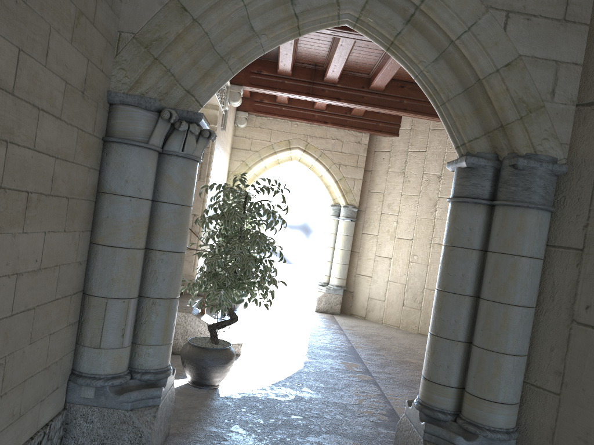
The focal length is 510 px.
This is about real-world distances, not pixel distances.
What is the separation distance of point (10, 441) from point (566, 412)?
7.57ft

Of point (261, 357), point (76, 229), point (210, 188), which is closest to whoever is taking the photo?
point (76, 229)

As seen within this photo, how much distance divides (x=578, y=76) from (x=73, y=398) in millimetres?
2749

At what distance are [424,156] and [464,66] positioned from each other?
17.8 feet

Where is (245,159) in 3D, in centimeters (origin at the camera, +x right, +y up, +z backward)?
(-81, 137, -809)

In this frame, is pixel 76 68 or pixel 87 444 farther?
pixel 87 444

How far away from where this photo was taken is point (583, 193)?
2.39 m

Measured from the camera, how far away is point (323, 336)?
6356 millimetres

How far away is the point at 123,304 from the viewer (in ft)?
7.68

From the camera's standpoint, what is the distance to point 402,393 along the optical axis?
4.42 meters

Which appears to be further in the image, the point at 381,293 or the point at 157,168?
the point at 381,293

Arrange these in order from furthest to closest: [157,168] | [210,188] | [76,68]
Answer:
[210,188]
[157,168]
[76,68]

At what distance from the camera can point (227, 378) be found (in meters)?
4.10

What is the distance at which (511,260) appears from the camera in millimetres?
2399

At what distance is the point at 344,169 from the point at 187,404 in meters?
5.48

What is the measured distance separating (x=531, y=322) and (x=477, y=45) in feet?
4.32

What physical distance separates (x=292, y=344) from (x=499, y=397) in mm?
3410

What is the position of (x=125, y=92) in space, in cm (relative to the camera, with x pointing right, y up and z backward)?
(-77, 69, -231)

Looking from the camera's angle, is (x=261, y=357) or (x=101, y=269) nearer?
(x=101, y=269)

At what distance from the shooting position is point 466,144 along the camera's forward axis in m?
2.57

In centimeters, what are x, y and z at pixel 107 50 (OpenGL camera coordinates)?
(-81, 84, -219)

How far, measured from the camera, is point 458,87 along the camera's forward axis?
2.52m

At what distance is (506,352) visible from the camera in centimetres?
240
